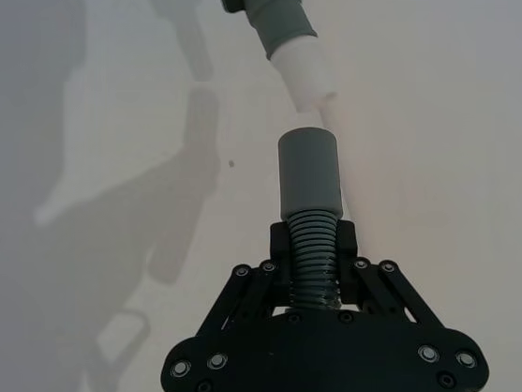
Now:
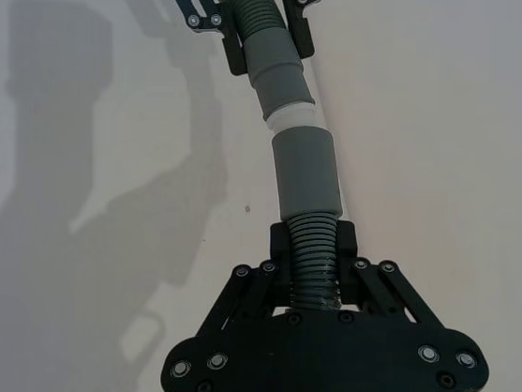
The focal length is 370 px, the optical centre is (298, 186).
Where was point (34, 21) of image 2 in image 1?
out of view
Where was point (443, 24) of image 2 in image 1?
out of view
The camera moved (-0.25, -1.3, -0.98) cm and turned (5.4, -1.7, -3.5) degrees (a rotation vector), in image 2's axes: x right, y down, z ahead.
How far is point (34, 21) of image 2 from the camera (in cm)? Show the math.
In image 1: out of view, so can't triangulate
Depth by eye: about 22.0 cm
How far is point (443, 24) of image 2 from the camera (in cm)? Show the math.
In image 1: out of view, so can't triangulate
Depth by eye: about 37.1 cm
